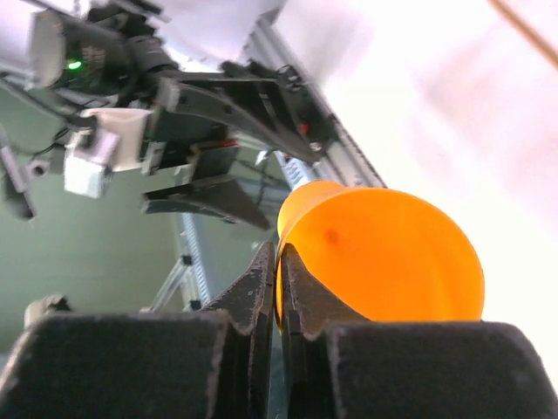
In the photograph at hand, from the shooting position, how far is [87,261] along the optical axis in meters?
1.548

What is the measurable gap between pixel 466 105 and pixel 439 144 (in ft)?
0.150

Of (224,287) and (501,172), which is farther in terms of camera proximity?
(224,287)

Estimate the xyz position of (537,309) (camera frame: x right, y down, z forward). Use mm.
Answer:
(213, 83, 280)

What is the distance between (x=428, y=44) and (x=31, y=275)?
1.709 meters

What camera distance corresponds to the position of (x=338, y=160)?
0.485m

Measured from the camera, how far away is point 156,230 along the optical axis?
1.632 metres

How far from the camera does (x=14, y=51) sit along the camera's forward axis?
24.44 inches

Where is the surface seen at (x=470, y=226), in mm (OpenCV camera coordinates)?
(185, 17, 332)

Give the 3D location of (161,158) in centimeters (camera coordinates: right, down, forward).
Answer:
(-10.1, -4.3, 28.5)

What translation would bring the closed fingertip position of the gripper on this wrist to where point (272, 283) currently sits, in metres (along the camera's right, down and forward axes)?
(-0.001, 0.004, -0.052)

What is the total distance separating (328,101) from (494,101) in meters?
0.243

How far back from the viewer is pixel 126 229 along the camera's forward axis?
1.563 meters

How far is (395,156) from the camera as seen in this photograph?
0.411 metres

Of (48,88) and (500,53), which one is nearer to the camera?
(48,88)

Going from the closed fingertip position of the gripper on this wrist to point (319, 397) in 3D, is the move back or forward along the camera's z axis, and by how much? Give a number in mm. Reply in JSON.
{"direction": "back", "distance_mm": 111}

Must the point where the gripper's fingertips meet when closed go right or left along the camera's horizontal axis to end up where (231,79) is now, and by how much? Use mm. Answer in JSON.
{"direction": "left", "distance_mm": 36}

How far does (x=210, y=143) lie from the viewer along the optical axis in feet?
1.031

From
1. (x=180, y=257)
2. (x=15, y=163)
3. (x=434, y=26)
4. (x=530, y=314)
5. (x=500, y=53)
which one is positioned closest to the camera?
(x=530, y=314)

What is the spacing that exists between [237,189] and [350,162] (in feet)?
0.611

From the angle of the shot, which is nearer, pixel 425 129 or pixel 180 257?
pixel 425 129

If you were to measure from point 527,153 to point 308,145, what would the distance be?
0.653 ft

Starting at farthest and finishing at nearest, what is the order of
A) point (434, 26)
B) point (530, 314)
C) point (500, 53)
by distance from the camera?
point (434, 26) → point (500, 53) → point (530, 314)

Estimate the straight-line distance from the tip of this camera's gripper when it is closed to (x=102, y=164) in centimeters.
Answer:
15.7

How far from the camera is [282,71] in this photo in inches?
23.86

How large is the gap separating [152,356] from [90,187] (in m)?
0.250

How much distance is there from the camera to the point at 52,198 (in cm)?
134.7
